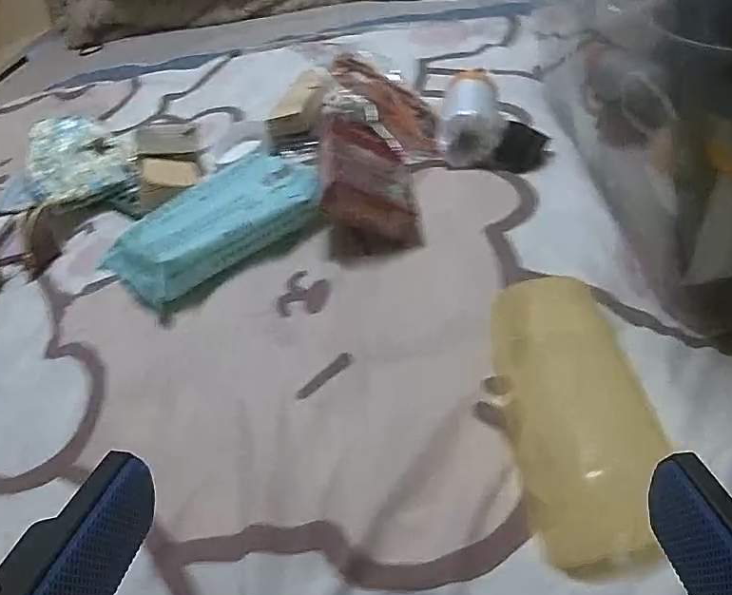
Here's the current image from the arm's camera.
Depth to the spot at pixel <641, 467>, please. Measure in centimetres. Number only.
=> 16.5
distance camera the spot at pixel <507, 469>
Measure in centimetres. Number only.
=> 20.7
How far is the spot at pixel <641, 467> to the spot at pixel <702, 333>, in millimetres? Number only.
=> 110
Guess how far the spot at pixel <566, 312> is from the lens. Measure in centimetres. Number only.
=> 22.1
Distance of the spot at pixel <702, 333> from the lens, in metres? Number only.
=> 0.241
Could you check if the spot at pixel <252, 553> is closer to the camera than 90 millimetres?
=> Nope
